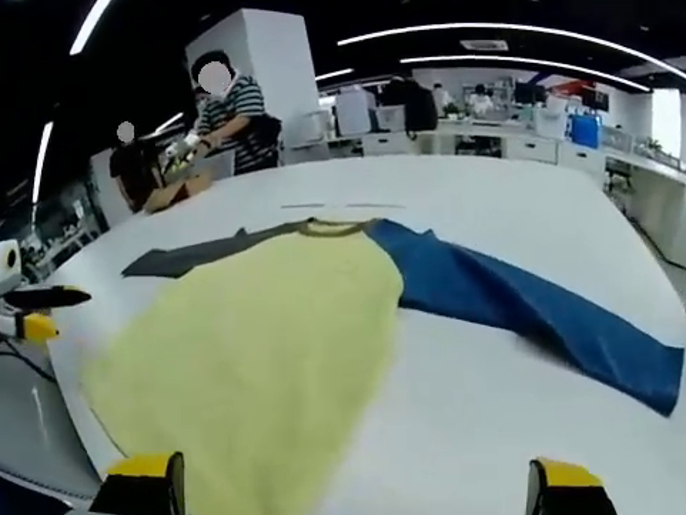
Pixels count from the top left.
Who's closer to the camera, the point at (234, 301) or the blue sleeve at (531, 324)? Answer in a sentence.
Depth-wise, of the point at (234, 301) and the blue sleeve at (531, 324), the nearer is the blue sleeve at (531, 324).
Who's closer to the camera, the point at (465, 371) or the point at (127, 248)? Answer in a sentence.
Depth-wise, of the point at (465, 371) and the point at (127, 248), the nearer is the point at (465, 371).
From the camera's point of view, is the point at (328, 460) more than 70 mm away? Return a boolean.
True
Distance of the point at (494, 421) from the lens? Answer in a sentence.
The depth of the point at (494, 421) is 141 mm.
Checking: how far is the point at (429, 410) from my camera right now? Answer in a sentence.
The camera sees the point at (429, 410) at a depth of 160 mm.
How far does the camera sit from the point at (562, 370)? Answer in a sentence.
The estimated depth of the point at (562, 370) from the camera is 156 mm.
Calculate the distance from the point at (494, 421) to the blue sleeve at (531, 324). Answer in a sentence.
The straight-line distance between the point at (494, 421) and the blue sleeve at (531, 324) is 96 mm.
